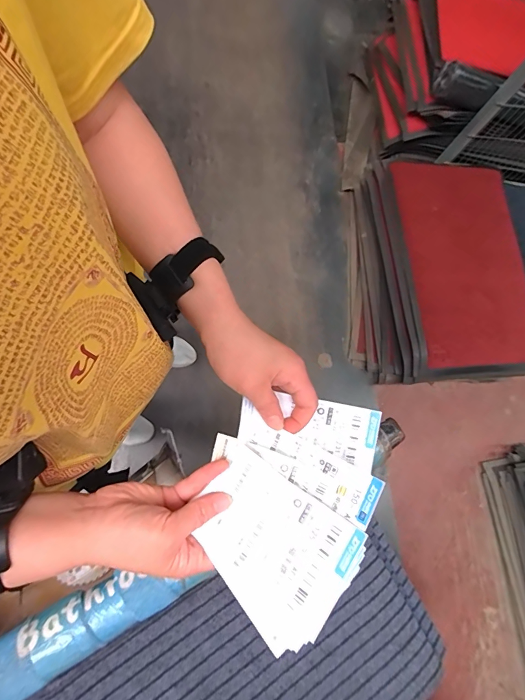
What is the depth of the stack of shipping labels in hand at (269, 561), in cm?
32.1
